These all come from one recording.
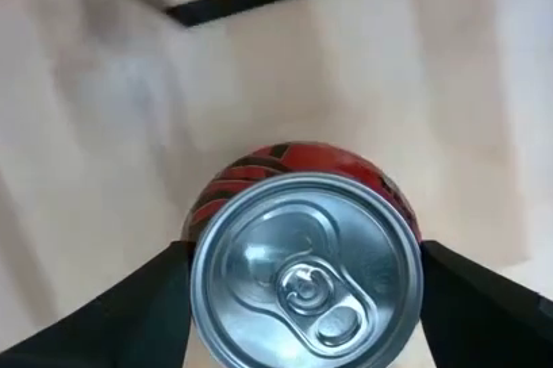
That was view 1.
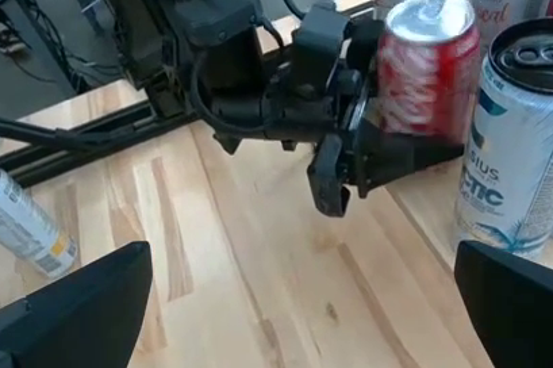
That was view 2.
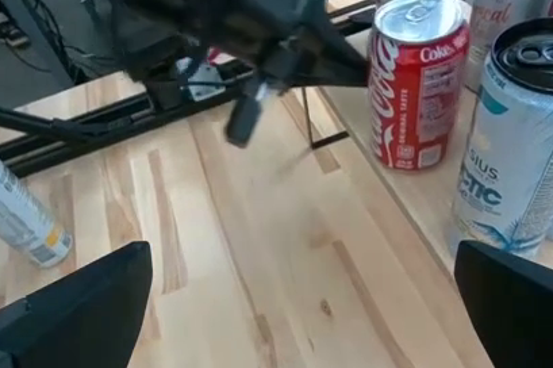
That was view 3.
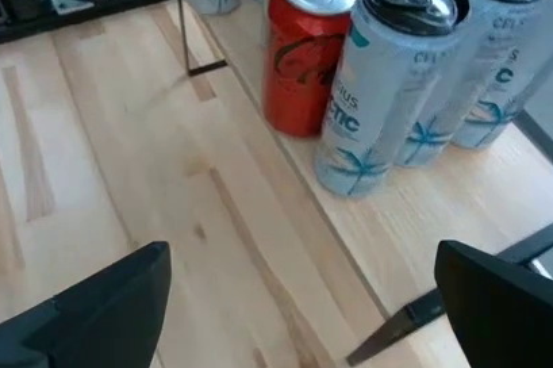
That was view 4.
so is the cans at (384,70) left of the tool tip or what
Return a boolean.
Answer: False
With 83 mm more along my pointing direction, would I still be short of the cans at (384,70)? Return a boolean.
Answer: True
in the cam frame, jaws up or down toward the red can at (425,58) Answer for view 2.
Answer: up
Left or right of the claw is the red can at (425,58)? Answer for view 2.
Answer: right
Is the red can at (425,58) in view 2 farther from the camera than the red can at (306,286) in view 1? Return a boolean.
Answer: True
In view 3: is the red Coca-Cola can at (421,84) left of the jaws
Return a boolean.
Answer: False
